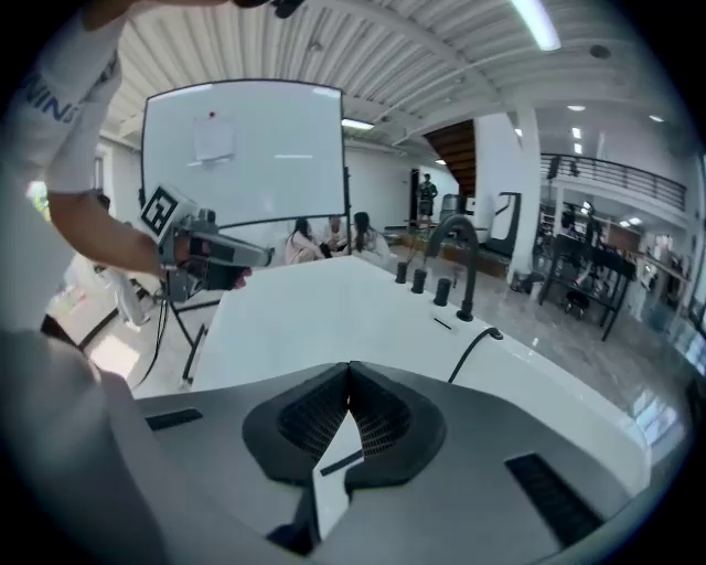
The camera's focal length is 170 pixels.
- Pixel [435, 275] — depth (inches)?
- 89.9 in
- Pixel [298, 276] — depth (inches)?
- 31.6 in
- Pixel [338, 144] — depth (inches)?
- 34.9 in
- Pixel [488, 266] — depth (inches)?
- 86.6 in
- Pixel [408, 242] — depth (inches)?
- 150.7 in
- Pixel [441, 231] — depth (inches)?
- 12.0 in
